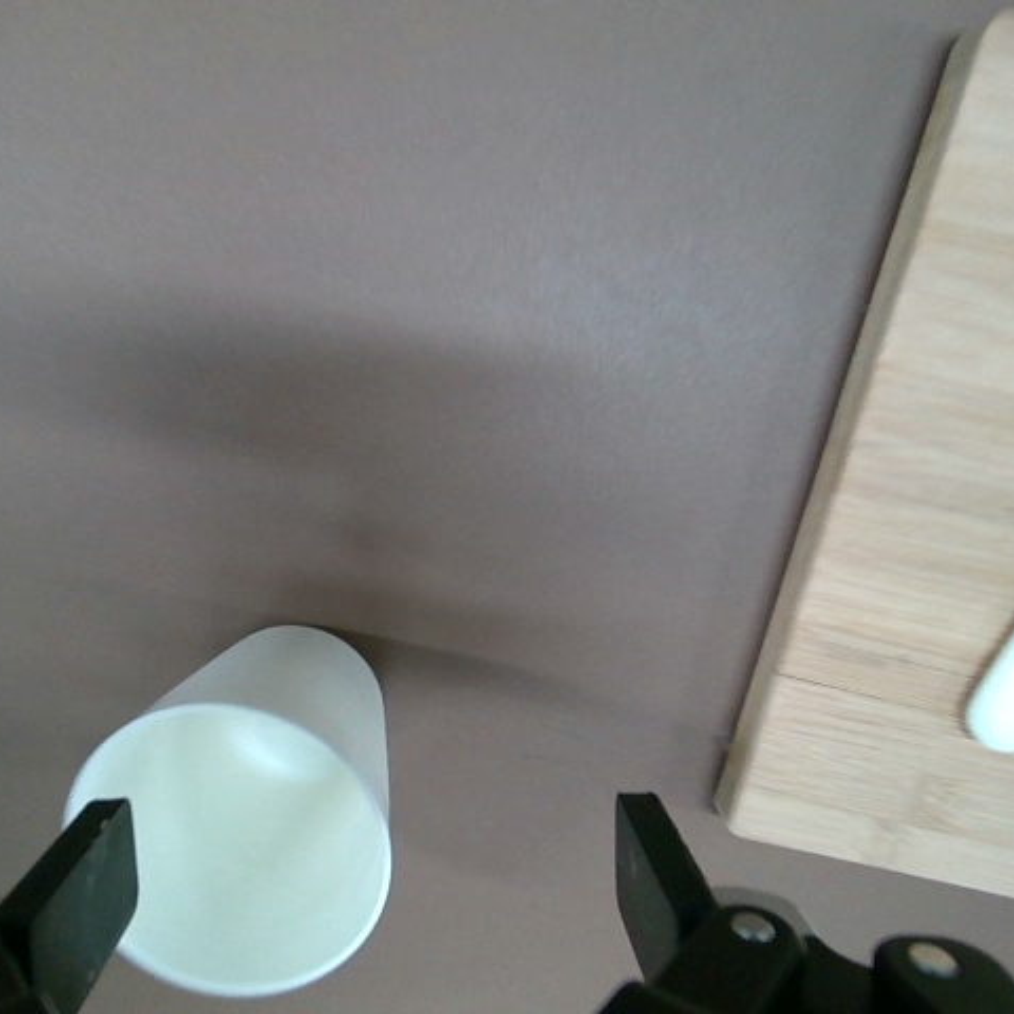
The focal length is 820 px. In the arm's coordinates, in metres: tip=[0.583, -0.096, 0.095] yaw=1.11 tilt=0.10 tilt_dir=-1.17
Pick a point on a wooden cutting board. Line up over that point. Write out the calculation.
Wooden cutting board: pixel (958, 484)
Where the gripper would land: (411, 640)
Error right in the image ~ 0.157 m
Error up in the image ~ 0.051 m
Image right, in the arm's axes = (cos(yaw), sin(yaw)) = (cos(1.11), sin(1.11)) = (0.445, 0.896)
Image up, in the arm's axes = (-sin(yaw), cos(yaw)) = (-0.896, 0.445)
Move = error right * image right + error up * image up = 0.157 * (0.445, 0.896) + 0.051 * (-0.896, 0.445) = (0.024, 0.163) m
Target = tip + move = (0.583, -0.096) + (0.024, 0.163) = (0.607, 0.067) m
Length of the move = sqrt(0.024**2 + 0.163**2) = 0.165 m
Lined up to begin with (within 0.02 m)? 0.165 >= 0.02, so no
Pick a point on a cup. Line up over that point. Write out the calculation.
Cup: pixel (252, 772)
Where the gripper would land: (411, 640)
Error right in the image ~ -0.050 m
Error up in the image ~ -0.038 m
Image right, in the arm's axes = (cos(yaw), sin(yaw)) = (cos(1.11), sin(1.11)) = (0.445, 0.896)
Image up, in the arm's axes = (-sin(yaw), cos(yaw)) = (-0.896, 0.445)
Move = error right * image right + error up * image up = -0.050 * (0.445, 0.896) + (-0.038) * (-0.896, 0.445) = (0.012, -0.062) m
Target = tip + move = (0.583, -0.096) + (0.012, -0.062) = (0.595, -0.158) m
Length of the move = sqrt(0.012**2 + (-0.062)**2) = 0.063 m
Lined up to begin with (within 0.02 m)? 0.063 >= 0.02, so no
